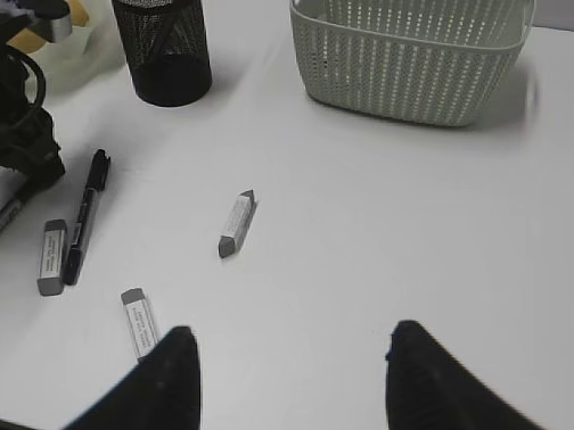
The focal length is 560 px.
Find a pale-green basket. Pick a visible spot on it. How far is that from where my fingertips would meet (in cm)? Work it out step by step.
Where the fingertips would meet: pixel (297, 369), depth ≈ 12.1 cm
Pale-green basket: pixel (412, 57), depth ≈ 45.1 cm
Ahead = object depth - fingertip depth = 45.1 - 12.1 = 33.0 cm
Right of the fingertips ≈ 9.0 cm
Down from the fingertips ≈ -18.2 cm
Distance = √(ahead² + right² + down²) = √(33.0² + 9.0² + (-18.2)²) = 38.7 cm
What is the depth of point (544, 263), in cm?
40.9
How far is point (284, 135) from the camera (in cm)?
49.6
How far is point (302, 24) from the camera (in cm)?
46.7
